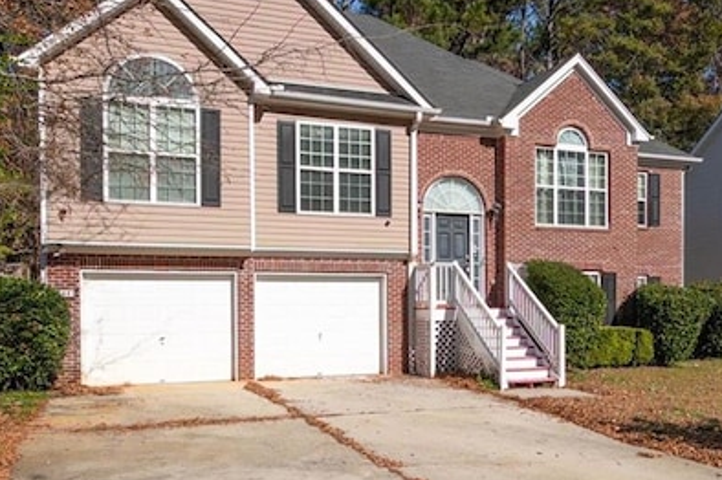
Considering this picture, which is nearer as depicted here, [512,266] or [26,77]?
[26,77]

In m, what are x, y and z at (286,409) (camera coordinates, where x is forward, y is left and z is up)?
(11.15, 1.02, -2.34)

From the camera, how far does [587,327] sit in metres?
16.5

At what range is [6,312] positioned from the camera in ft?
39.2

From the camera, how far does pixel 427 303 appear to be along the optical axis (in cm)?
1524

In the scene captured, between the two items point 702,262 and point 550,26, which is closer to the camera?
point 702,262

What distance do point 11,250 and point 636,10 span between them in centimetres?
2476

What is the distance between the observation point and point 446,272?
615 inches

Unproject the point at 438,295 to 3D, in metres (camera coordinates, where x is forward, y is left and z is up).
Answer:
(15.60, -1.52, -1.09)

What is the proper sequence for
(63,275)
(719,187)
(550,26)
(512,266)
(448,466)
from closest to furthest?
(448,466)
(63,275)
(512,266)
(719,187)
(550,26)

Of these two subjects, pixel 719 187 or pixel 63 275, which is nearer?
pixel 63 275

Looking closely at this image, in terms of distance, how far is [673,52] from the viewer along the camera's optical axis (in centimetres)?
3322

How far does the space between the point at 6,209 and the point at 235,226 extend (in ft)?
12.9

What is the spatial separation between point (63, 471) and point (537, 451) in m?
4.86

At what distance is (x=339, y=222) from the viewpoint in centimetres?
1488

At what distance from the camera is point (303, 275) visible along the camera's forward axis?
14783mm

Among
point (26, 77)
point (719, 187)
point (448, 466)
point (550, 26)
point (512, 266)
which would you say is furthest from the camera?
point (550, 26)

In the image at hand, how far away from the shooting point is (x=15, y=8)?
6.65m

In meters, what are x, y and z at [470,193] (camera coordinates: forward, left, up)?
(17.15, -2.33, 1.00)

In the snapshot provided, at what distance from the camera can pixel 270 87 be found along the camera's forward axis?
13853 mm

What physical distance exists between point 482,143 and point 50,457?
11550 millimetres

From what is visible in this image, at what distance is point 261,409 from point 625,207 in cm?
1105

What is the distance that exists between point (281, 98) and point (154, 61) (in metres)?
3.25
